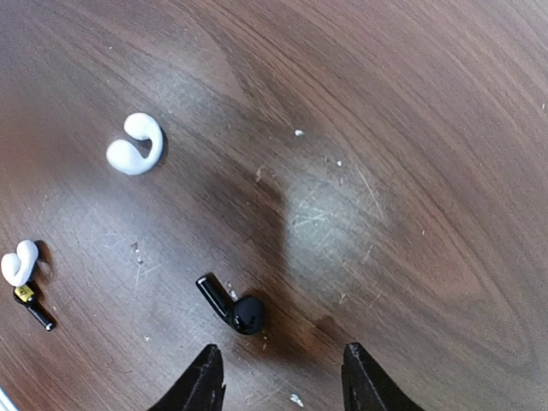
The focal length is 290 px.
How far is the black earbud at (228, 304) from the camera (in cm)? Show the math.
True span ≈ 3.2 cm
Edge pixels: (198, 288), (264, 324)
Apparent span = sqrt((264 - 198)^2 + (324 - 288)^2) = 75 px
Distance = focal length * true span / apparent span = 290 * 3.2 / 75 = 12.4 cm
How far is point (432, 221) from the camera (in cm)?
12.1
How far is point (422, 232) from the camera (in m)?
0.121
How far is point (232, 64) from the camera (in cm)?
12.6
